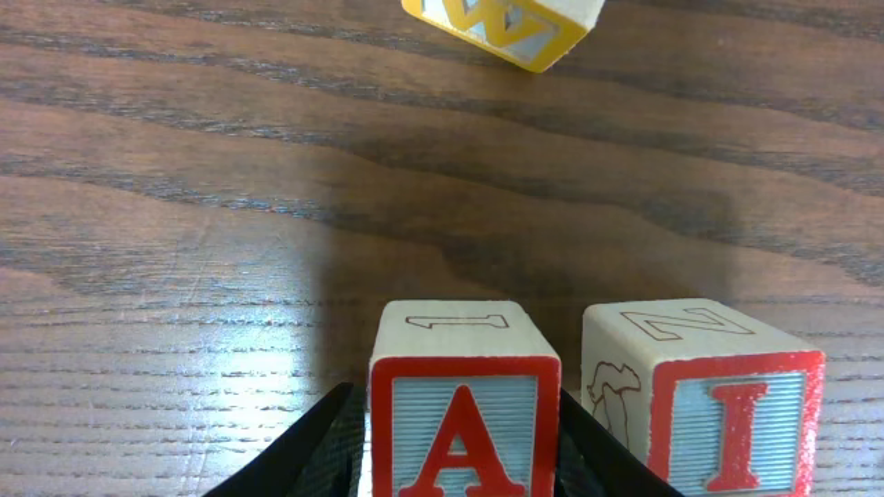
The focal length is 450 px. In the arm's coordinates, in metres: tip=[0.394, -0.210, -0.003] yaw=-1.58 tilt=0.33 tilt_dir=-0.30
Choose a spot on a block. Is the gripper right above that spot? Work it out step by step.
Block: pixel (463, 362)
Going straight down, the gripper lands at: (441, 407)
Offset right in the image ≈ 0.001 m
Offset up in the image ≈ 0.020 m
Image right, in the arm's axes = (cos(yaw), sin(yaw)) = (cos(-1.58), sin(-1.58)) = (-0.009, -1.000)
Image up, in the arm's axes = (-sin(yaw), cos(yaw)) = (1.000, -0.009)
Move = offset right * image right + offset up * image up = 0.001 * (-0.009, -1.000) + 0.020 * (1.000, -0.009) = (0.020, -0.001) m
Goal = tip + move = (0.394, -0.210) + (0.020, -0.001) = (0.414, -0.211) m
Length of the move = sqrt(0.020^2 + (-0.001)^2) = 0.02002 m
Lined up (within 0.02 m)? 0.02002 >= 0.02, so no
